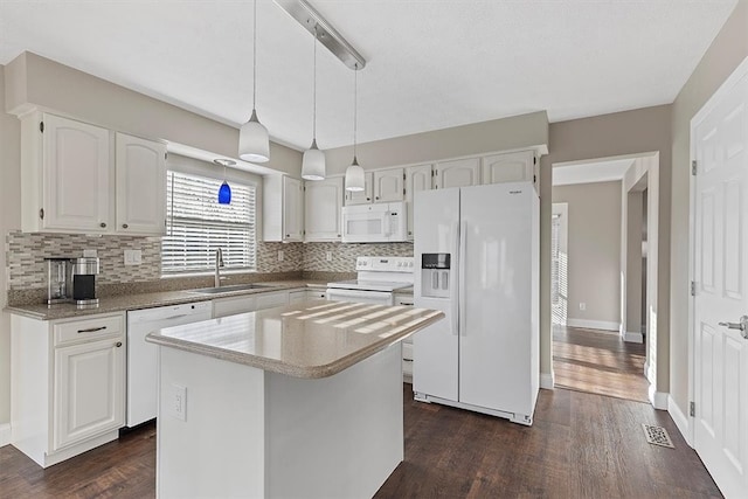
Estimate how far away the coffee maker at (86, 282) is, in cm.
253.9
